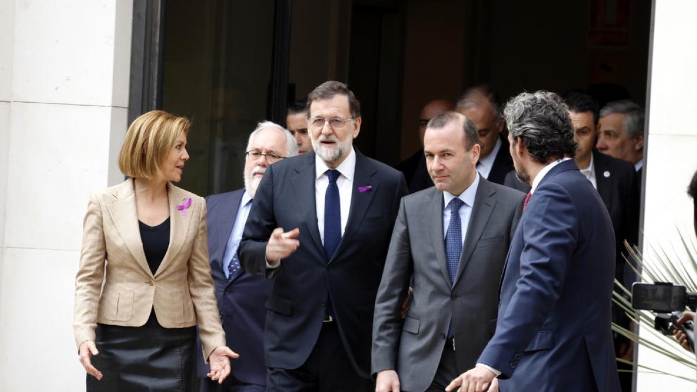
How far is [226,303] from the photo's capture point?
12.0m

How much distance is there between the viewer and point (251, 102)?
1666cm

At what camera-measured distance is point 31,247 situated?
14.2 meters

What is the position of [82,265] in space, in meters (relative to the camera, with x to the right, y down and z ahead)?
(-1.21, 0.32, 10.81)

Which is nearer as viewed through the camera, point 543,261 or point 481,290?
point 543,261

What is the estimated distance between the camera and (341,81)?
2203 cm

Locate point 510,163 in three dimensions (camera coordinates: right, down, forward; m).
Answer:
(0.99, -0.20, 14.61)

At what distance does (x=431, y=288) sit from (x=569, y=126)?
1616mm

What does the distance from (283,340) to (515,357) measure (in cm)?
265

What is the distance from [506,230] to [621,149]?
194 inches

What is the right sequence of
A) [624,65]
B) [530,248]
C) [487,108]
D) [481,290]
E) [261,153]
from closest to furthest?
1. [530,248]
2. [481,290]
3. [261,153]
4. [487,108]
5. [624,65]

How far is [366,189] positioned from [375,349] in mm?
1004

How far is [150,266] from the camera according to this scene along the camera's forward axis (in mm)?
10883

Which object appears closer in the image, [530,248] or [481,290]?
[530,248]

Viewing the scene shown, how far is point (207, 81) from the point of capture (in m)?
16.3

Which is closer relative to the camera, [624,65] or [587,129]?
[587,129]

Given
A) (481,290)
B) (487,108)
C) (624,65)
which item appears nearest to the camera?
(481,290)

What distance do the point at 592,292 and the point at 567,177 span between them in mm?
427

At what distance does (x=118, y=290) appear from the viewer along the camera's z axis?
35.5ft

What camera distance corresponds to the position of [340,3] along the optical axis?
21.9 metres

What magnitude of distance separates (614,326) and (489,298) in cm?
113

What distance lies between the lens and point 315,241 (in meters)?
11.0

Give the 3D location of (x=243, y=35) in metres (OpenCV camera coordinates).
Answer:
(-0.73, -1.12, 16.56)
